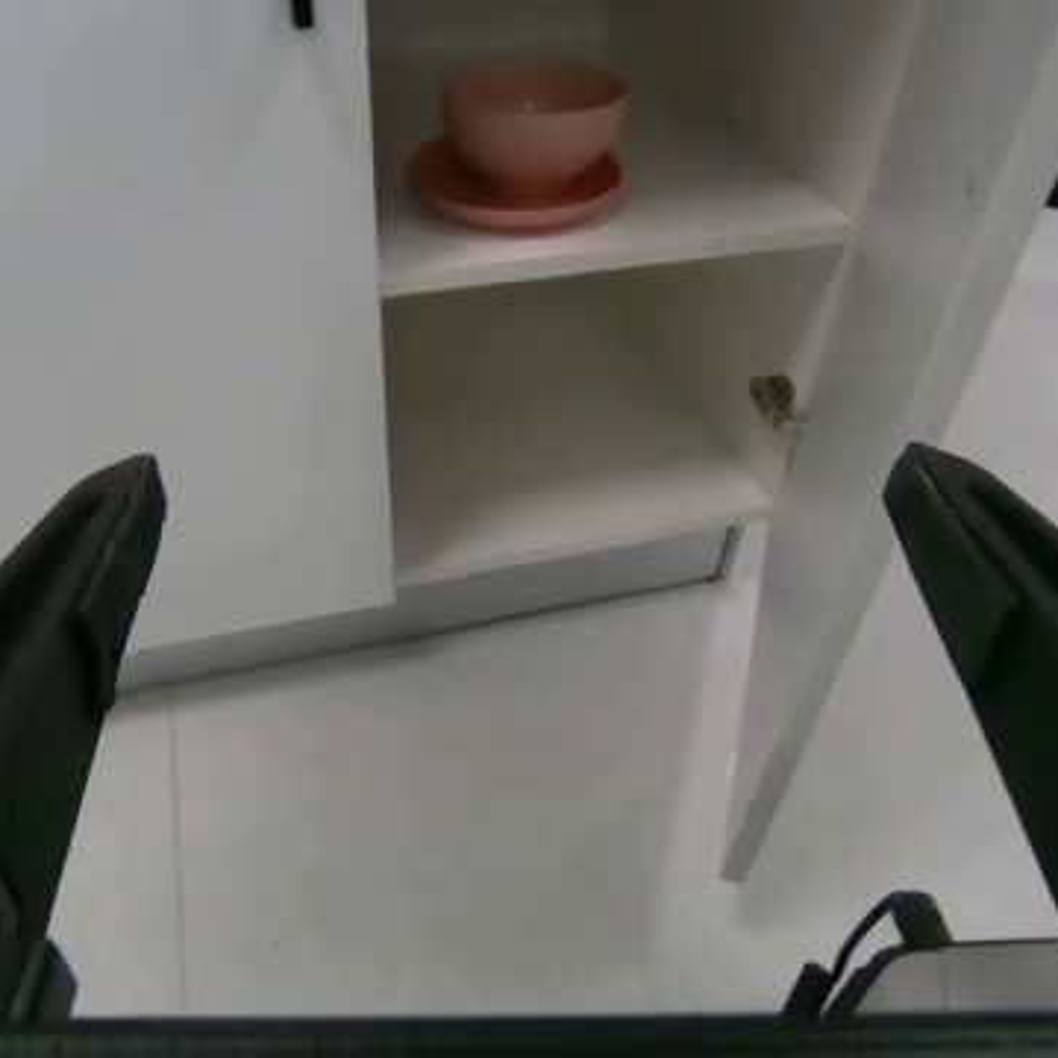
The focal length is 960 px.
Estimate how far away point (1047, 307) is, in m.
1.433
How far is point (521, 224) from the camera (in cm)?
69.4
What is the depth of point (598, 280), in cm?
111.9
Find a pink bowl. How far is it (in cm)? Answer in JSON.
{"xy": [521, 145], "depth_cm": 68.9}
